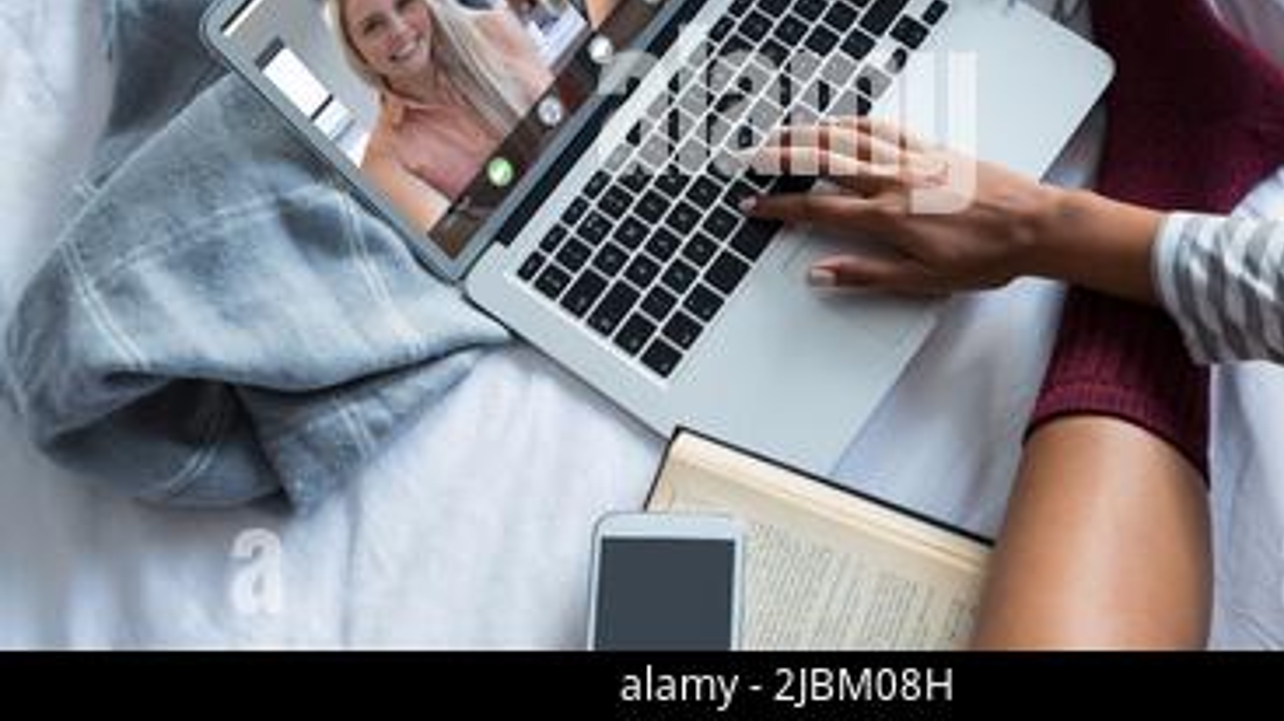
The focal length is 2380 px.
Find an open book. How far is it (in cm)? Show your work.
Position in the image: (827, 554)
Edges: (659, 474), (970, 628)
Apparent size = sqrt((970 - 659)^2 + (628 - 474)^2) = 347 px
True size: about 17.2 cm
Depth = focal length * true size / apparent size = 2380 * 17.2 / 347 = 118.0 cm
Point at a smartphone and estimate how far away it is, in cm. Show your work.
Position in the image: (666, 582)
Edges: (593, 593), (739, 572)
Apparent size = sqrt((739 - 593)^2 + (593 - 572)^2) = 148 px
True size: about 7.2 cm
Depth = focal length * true size / apparent size = 2380 * 7.2 / 148 = 115.8 cm
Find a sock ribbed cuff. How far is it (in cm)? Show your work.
Position in the image: (1128, 372)
Edges: (1061, 330), (1205, 425)
Apparent size = sqrt((1205 - 1061)^2 + (425 - 330)^2) = 173 px
True size: about 8.9 cm
Depth = focal length * true size / apparent size = 2380 * 8.9 / 173 = 122.4 cm
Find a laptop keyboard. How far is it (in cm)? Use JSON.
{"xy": [704, 134], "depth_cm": 129.3}
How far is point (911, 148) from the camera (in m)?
1.28
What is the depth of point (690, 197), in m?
1.28
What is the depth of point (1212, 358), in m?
1.23
